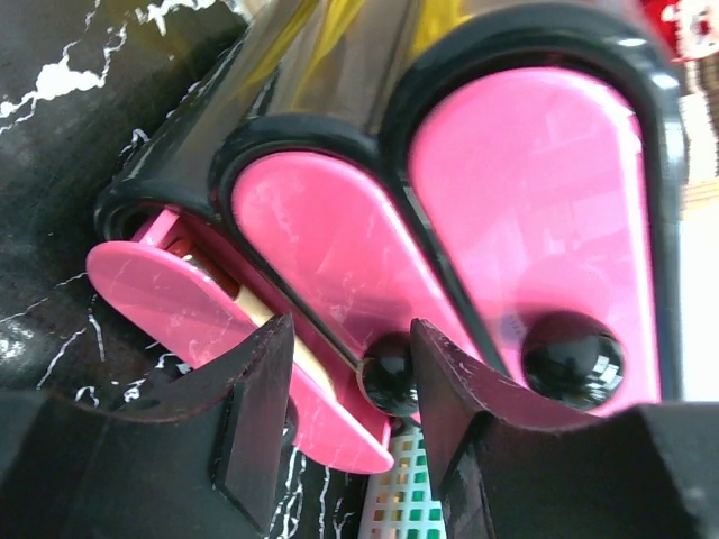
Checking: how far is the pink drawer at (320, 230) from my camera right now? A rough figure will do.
5 in

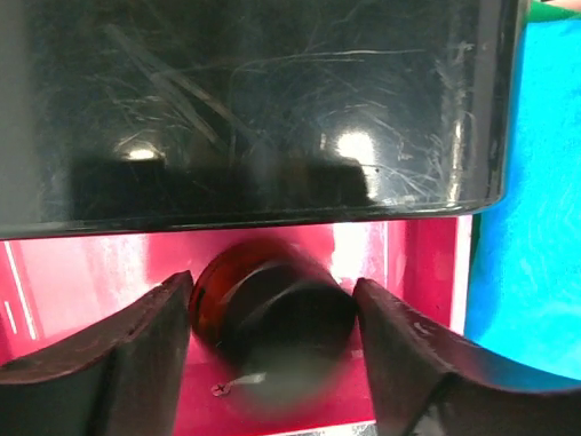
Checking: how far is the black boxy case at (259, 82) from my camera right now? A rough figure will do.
4 in

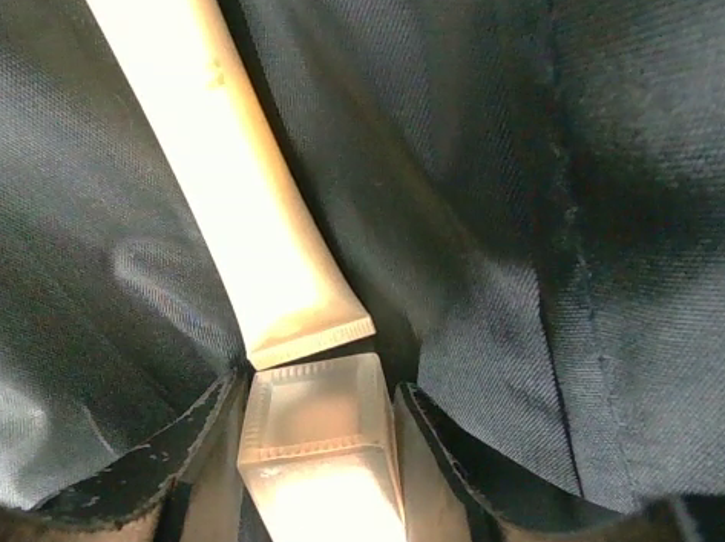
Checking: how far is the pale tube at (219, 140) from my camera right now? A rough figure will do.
5 in

